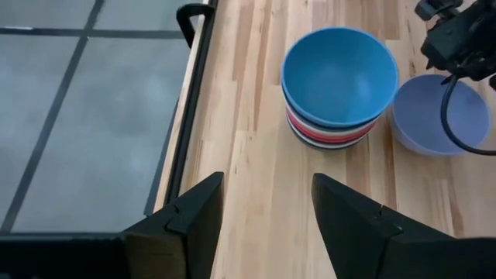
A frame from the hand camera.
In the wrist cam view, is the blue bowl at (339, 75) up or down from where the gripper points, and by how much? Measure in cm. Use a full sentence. Aligning the fingers with the blue bowl, as seen in the wrist camera, takes a vertical move of 2 cm up.
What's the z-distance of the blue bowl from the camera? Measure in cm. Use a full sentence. The blue bowl sits 39 cm from the camera.
